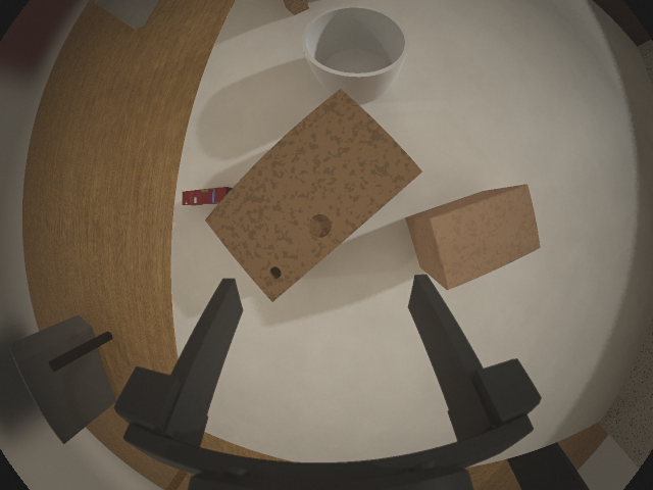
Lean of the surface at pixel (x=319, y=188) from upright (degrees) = 90 degrees
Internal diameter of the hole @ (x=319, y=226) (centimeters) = 1.6 cm
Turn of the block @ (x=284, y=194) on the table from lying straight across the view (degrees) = 42 degrees
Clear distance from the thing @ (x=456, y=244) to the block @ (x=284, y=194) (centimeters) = 2.5 cm
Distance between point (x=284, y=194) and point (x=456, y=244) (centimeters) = 12.1 cm
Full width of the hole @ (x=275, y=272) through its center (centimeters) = 0.9 cm
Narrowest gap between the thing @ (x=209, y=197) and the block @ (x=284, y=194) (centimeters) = 1.4 cm
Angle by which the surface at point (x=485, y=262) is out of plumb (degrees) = 90 degrees
